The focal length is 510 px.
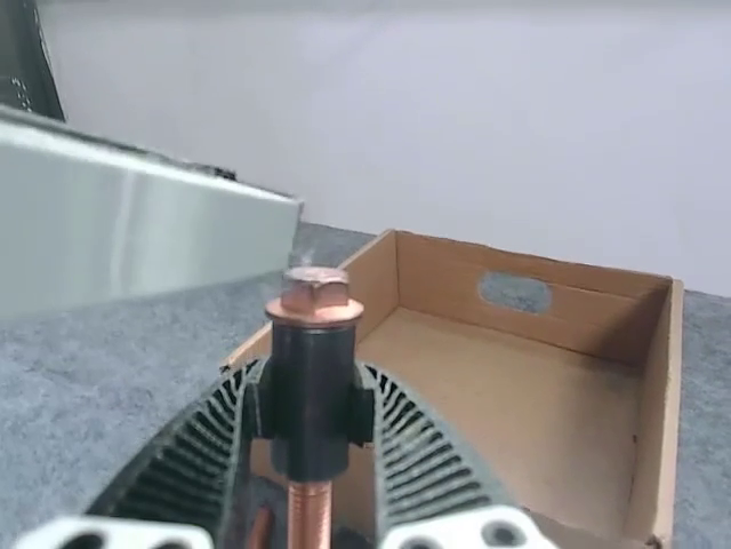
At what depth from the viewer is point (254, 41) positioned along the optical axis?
523 mm

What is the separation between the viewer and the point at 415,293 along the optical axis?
39.2 centimetres

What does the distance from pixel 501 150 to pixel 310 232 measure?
0.212 metres

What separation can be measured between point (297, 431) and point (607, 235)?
40.3 centimetres

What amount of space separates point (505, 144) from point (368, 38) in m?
0.157

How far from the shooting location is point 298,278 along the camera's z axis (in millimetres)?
108

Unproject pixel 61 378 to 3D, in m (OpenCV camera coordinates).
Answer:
(-0.202, 0.067, 0.335)

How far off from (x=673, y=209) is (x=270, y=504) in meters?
0.370

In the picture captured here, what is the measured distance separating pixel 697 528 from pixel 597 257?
26.5 cm

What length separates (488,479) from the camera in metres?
0.085

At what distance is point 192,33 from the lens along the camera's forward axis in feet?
1.807

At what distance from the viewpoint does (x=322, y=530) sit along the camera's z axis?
11.8 centimetres

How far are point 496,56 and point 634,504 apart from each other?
0.346 meters

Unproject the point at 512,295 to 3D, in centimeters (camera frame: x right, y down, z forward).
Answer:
(11.2, 1.7, 41.5)

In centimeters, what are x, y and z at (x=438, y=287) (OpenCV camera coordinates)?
(4.8, 1.0, 38.1)

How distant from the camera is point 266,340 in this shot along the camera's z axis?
24.6 centimetres

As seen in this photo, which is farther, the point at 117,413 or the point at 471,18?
the point at 471,18

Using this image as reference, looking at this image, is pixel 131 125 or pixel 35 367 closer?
pixel 35 367

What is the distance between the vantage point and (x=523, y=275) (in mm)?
346

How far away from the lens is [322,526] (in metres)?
0.118

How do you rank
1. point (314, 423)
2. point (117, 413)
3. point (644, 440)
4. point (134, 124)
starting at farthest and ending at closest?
point (134, 124) > point (117, 413) > point (644, 440) > point (314, 423)

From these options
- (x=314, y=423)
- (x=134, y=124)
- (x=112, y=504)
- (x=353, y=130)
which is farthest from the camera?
(x=134, y=124)

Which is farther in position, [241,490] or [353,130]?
[353,130]
